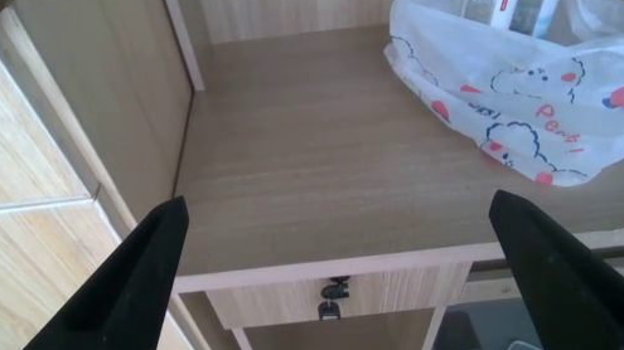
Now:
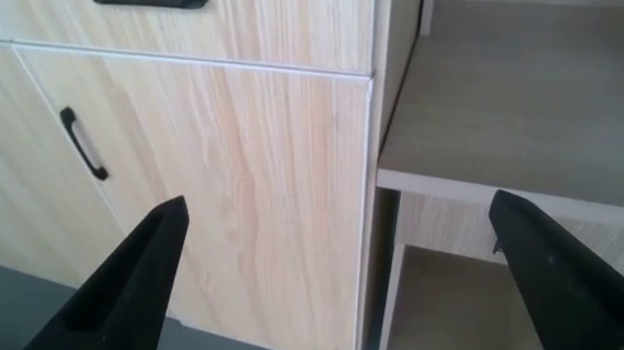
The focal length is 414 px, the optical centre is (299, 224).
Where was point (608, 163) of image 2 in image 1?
[395, 200]
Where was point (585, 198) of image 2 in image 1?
[379, 249]
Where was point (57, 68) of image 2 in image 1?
out of view
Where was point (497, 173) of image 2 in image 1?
[290, 244]
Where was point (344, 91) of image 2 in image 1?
[72, 217]
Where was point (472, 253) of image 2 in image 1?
[305, 318]
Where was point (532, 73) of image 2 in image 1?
[313, 113]
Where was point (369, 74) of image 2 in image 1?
[91, 195]
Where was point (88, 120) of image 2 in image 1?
out of view
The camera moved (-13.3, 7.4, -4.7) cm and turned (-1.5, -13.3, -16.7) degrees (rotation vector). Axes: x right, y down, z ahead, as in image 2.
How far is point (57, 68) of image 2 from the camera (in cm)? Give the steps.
In image 1: out of view, so can't triangulate
Depth by eye ≈ 47.9 cm
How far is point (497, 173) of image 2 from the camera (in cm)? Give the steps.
In image 1: (290, 244)
Lens distortion: small
Without the rotation = (290, 244) rotated by (1.5, 13.3, 16.7) degrees = (382, 244)
Disparity in x = 382 - 497 = -115 px
Pixels from centre = 382 - 299 = 83 px
Depth = (focal length * move right - pixels from centre * move ahead) / disparity = (414 * (-13.3) - 83 * (-4.7)) / (-115) = (-5506.2 - (-390.1)) / (-115) = -5116.1 / (-115) = 44.5 cm
